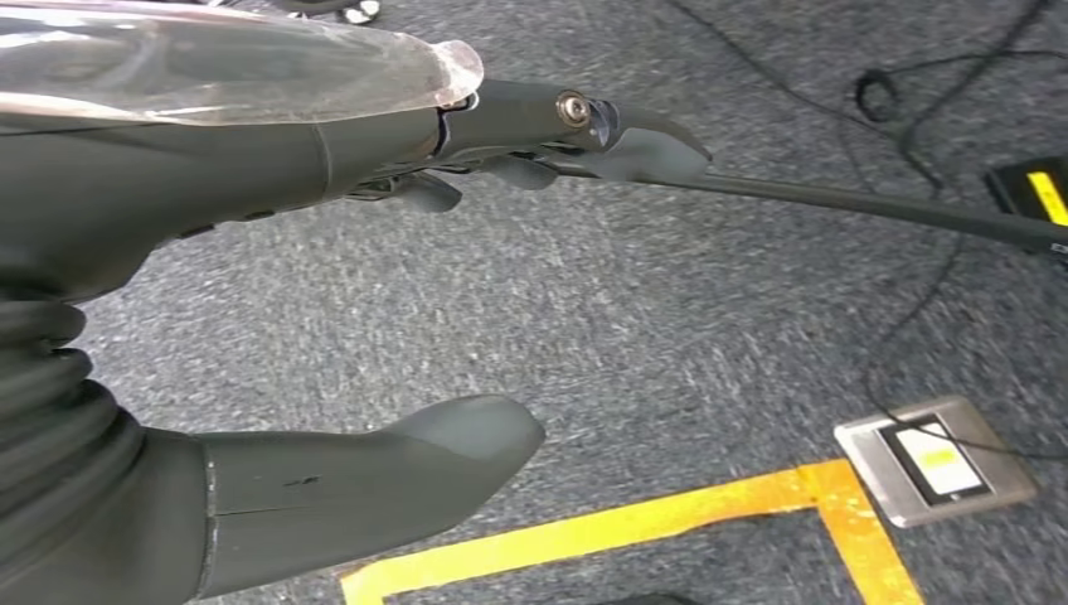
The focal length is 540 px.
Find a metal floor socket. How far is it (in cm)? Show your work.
Location: (932, 478)
Edges: (921, 404), (949, 516)
Size in the image = √((949 − 921)² + (516 − 404)²) = 115 px
Physical size ≈ 11.3 cm
Distance = focal length × physical size ÷ size in the image = 540 × 11.3 ÷ 115 = 53.1 cm
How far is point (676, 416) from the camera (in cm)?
58.7
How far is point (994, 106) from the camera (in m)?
0.579
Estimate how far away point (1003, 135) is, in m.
0.568
